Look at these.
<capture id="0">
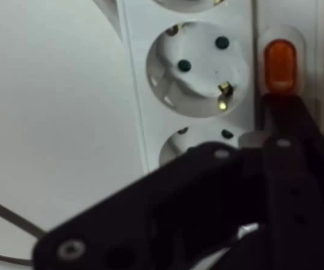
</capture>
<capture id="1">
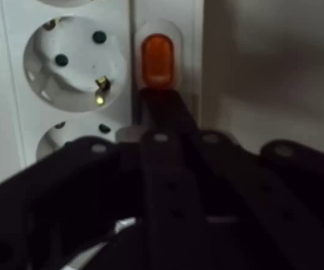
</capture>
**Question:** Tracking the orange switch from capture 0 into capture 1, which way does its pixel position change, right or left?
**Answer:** left

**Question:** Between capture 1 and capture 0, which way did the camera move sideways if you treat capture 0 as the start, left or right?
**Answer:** right

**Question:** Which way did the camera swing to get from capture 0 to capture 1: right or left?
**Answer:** right

